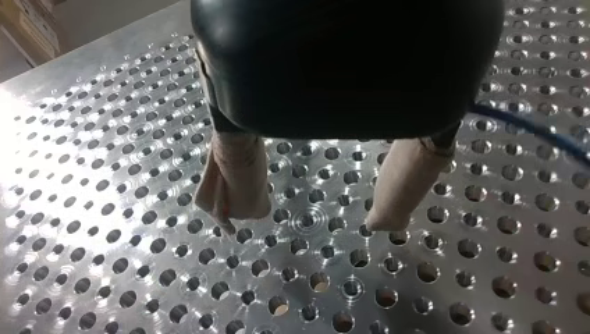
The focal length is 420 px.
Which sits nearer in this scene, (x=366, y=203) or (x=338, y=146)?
(x=366, y=203)

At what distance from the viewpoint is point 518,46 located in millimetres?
240

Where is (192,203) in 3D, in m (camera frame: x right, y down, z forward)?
(-0.056, 0.012, 0.222)

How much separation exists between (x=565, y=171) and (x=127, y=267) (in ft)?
0.68

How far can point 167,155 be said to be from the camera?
0.25 metres

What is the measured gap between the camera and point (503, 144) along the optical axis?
202 mm

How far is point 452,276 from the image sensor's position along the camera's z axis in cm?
16.9

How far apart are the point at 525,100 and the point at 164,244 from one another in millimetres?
195

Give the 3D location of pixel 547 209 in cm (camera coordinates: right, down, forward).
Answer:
(10.4, 1.2, 17.8)

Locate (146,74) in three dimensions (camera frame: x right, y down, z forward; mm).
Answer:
(-112, -77, 310)

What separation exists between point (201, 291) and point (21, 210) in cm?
13.6

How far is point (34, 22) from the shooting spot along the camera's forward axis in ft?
4.87

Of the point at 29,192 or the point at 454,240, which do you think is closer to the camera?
the point at 454,240

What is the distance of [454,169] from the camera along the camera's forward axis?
0.653 ft

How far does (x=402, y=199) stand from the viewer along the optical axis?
14.2cm

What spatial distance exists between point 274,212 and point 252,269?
31 mm

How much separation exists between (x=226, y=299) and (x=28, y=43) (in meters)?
1.52

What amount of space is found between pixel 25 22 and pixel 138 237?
1.55 meters

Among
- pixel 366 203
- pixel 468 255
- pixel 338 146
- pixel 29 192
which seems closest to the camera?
pixel 468 255

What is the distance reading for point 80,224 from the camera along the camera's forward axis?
9.08 inches

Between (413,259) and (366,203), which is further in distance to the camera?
(366,203)

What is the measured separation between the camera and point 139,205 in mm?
230

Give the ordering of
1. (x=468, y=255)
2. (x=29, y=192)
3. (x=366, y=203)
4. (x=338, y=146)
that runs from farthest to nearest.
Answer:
(x=29, y=192), (x=338, y=146), (x=366, y=203), (x=468, y=255)
